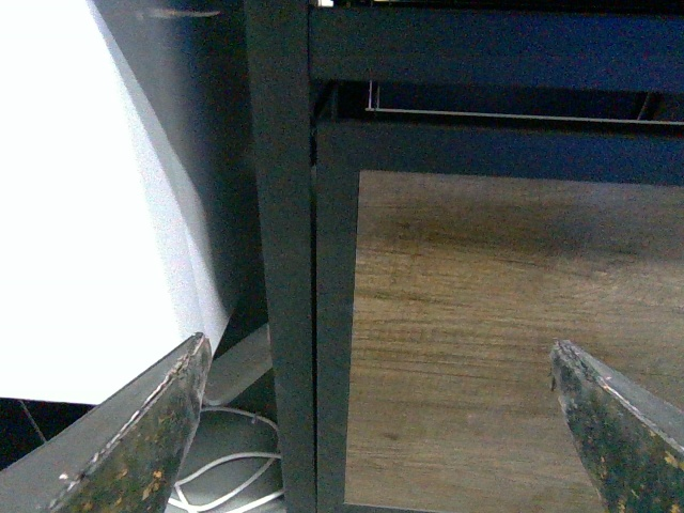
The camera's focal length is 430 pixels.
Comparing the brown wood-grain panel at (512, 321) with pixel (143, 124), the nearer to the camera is pixel (143, 124).
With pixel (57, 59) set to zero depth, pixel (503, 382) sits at thirteen centimetres.
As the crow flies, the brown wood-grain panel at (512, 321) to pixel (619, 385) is twenty-two centimetres.
